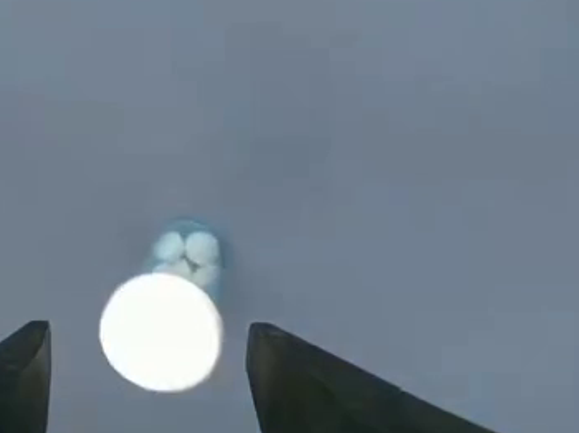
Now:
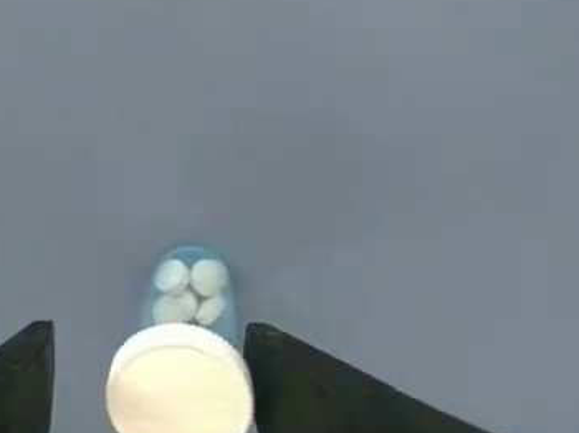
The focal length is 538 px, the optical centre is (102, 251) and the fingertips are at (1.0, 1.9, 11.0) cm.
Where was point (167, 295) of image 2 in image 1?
[165, 262]
